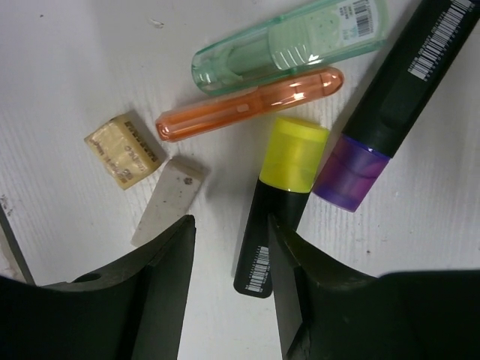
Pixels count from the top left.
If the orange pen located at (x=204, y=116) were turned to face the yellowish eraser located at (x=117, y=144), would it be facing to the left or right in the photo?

left

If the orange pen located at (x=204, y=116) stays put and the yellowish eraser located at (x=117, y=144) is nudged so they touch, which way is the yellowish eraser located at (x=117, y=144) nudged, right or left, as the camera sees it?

right

